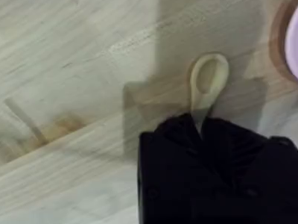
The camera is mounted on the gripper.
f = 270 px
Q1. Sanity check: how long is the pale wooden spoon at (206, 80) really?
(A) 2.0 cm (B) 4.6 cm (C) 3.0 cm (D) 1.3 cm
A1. B

